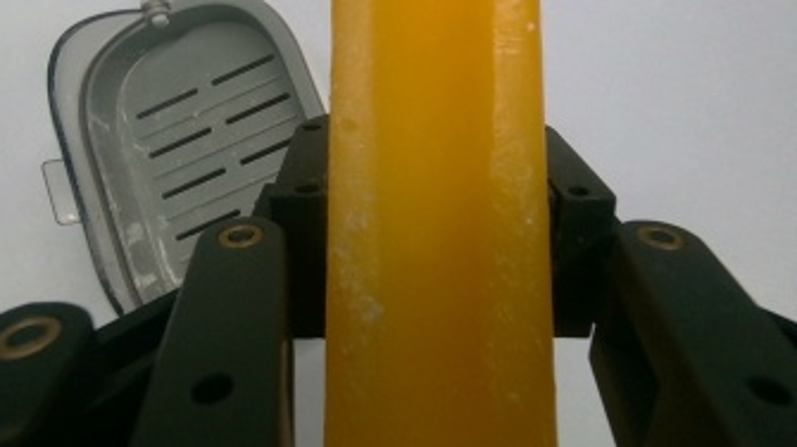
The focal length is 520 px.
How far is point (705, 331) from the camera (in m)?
0.058
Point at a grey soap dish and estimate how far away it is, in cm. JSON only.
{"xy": [182, 93], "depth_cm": 19.2}
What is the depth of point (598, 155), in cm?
24.8
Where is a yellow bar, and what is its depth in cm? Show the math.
Location: (441, 388)
Edge pixels: (331, 168), (543, 168)
Apparent size = 543 - 331 = 212 px
Real size ~ 3.1 cm
Distance = focal length * real size / apparent size = 520 * 3.1 / 212 = 7.6 cm
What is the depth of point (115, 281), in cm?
15.1
